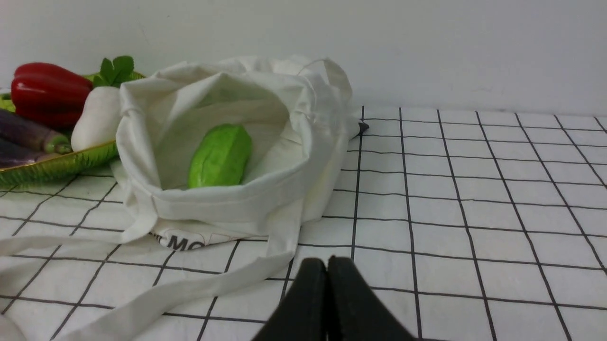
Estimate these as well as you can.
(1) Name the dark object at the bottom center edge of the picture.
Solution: The gripper's tip
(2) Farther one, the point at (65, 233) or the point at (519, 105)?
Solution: point at (519, 105)
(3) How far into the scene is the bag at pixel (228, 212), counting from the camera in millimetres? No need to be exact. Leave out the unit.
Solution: 332
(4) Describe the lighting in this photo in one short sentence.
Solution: The scene is evenly but somewhat dimly lit, with soft shadows.
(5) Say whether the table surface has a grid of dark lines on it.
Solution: Yes, it does.
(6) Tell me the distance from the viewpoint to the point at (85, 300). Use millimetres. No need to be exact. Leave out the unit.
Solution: 315
